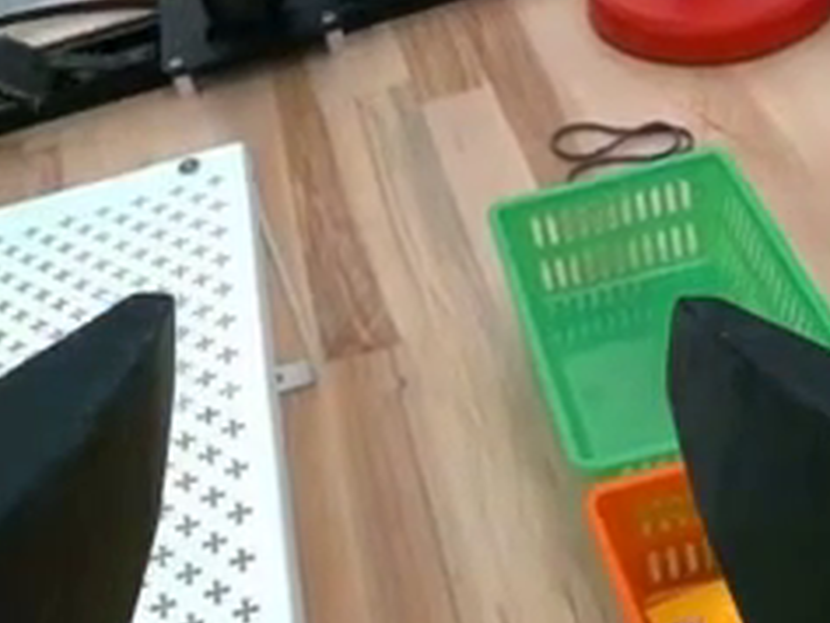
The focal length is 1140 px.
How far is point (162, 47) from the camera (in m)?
0.786
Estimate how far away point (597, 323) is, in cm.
53.6
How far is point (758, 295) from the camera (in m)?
0.497
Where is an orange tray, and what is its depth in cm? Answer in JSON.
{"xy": [646, 523], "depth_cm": 40.8}
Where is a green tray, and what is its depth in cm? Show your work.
Position in the image: (639, 239)
Edges: (531, 351), (793, 252)
Span in pixels = sqrt((793 - 531)**2 + (351 - 252)**2) = 280 px
Real span ~ 12.8 cm
Depth = focal length * real span / span in pixels = 1140 * 12.8 / 280 = 52.1 cm
